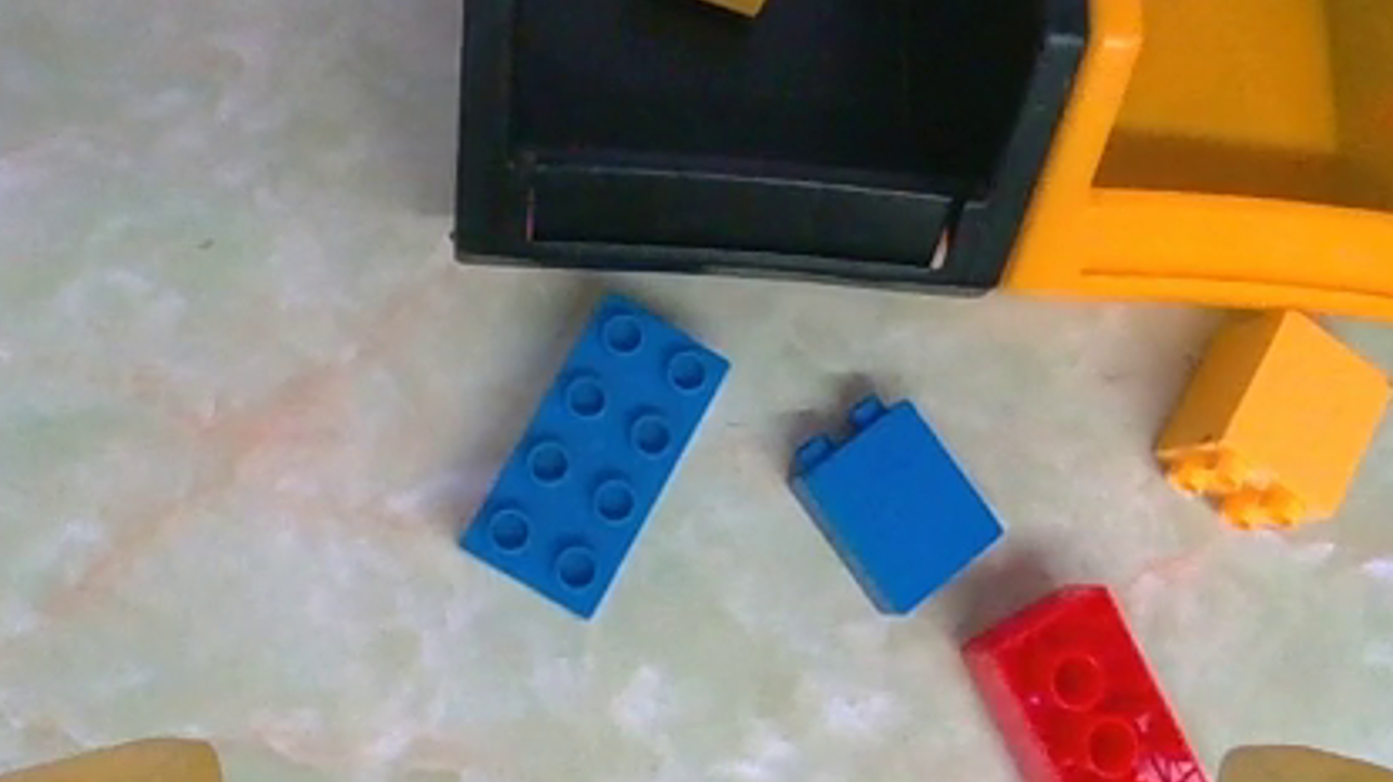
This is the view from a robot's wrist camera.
Which edge of the photo, left or right, is the red lego at pixel <1072, 693> farther from?
Answer:
left
Does moving the blue lego at pixel <562, 515> a short way to the right in the image take it farther from the red lego at pixel <1072, 693>?
Answer:
no
Cropping slivers off the image's upper edge, which object is lost sooner, the red lego at pixel <1072, 693> or the blue lego at pixel <562, 515>?
Answer:
the blue lego
